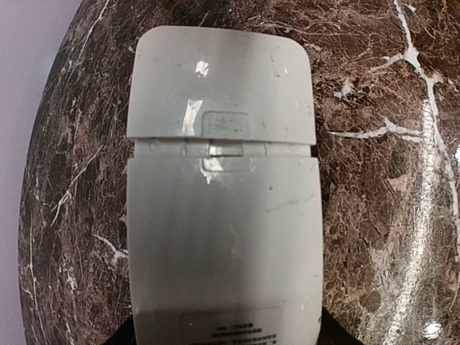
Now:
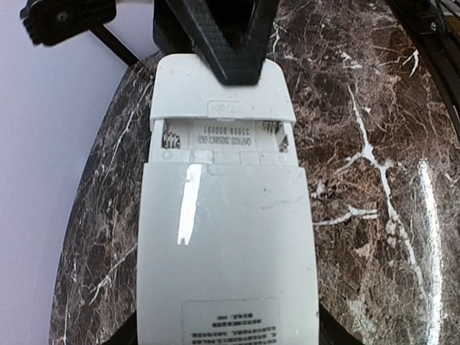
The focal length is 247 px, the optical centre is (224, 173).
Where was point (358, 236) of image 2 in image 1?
[394, 162]
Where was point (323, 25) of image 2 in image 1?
out of view
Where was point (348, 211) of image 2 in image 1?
[383, 125]
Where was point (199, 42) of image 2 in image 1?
moved
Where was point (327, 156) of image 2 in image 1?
[358, 49]
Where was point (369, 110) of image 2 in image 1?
[413, 9]
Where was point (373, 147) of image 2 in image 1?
[418, 52]
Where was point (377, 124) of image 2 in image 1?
[424, 28]
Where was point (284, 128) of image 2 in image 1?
moved
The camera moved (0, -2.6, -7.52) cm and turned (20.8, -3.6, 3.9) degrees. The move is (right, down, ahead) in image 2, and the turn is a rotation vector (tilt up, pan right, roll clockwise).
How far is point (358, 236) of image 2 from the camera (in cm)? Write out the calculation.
Match in image 1: (394, 162)
Lens distortion: too large to triangulate
Depth ~ 20.5 cm
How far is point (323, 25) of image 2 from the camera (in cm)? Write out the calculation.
Match in image 1: out of view, so can't triangulate
Depth ~ 34.5 cm
